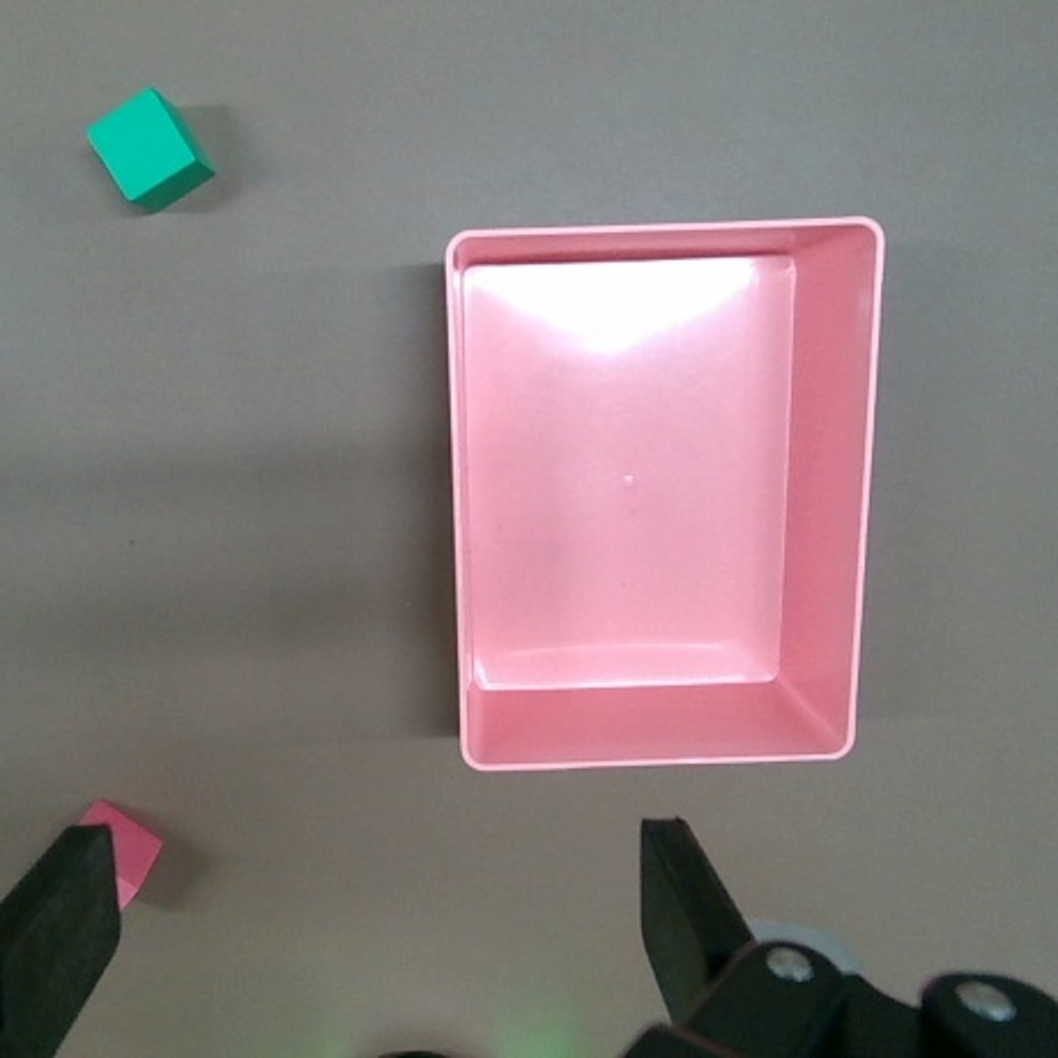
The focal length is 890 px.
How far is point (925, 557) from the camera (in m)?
0.62
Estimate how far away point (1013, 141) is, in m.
0.56
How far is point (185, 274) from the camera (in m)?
0.59
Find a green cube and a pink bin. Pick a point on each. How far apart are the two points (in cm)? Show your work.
Green cube: at (152, 159), depth ≈ 52.5 cm
Pink bin: at (665, 385), depth ≈ 59.9 cm
Gap in the image plane ≈ 34.5 cm
Depth gap = 59.9 - 52.5 = 7.4 cm
Total distance = √(gap in the image plane² + depth gap²) = √(34.5² + 7.4²) = 35.3 cm
